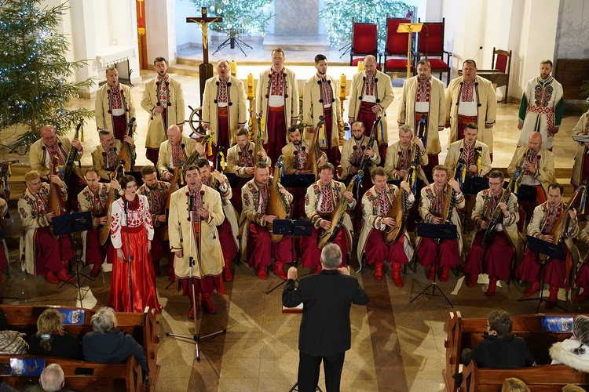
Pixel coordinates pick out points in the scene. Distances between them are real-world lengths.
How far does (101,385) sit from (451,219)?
4376 millimetres

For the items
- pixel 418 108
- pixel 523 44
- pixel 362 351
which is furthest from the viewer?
pixel 523 44

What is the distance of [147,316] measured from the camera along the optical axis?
20.5 feet

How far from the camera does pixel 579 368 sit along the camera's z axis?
5.51 m

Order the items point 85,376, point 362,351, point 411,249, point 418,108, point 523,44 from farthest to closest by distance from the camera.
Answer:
1. point 523,44
2. point 418,108
3. point 411,249
4. point 362,351
5. point 85,376

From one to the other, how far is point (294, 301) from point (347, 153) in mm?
4234

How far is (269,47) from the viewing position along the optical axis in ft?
59.5

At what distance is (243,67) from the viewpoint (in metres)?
14.1

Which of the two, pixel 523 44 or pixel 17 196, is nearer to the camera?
pixel 17 196

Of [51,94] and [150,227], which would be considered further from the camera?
[51,94]

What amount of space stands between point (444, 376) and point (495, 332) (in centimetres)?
114

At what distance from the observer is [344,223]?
335 inches

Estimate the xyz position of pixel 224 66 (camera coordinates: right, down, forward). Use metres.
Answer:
(-0.93, -1.73, 10.21)

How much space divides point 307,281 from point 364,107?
5305 millimetres

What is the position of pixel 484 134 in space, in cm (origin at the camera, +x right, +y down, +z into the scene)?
(255, -83, 1031)

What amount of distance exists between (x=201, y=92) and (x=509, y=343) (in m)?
7.38

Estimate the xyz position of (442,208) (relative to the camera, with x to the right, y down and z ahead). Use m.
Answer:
(1.62, 0.14, 8.41)

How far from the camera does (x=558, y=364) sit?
5.59 meters

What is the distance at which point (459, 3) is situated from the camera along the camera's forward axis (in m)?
16.1

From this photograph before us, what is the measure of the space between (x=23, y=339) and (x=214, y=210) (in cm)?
222

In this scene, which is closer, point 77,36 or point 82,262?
point 82,262

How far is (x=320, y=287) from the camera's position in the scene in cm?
552

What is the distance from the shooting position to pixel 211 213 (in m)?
7.50
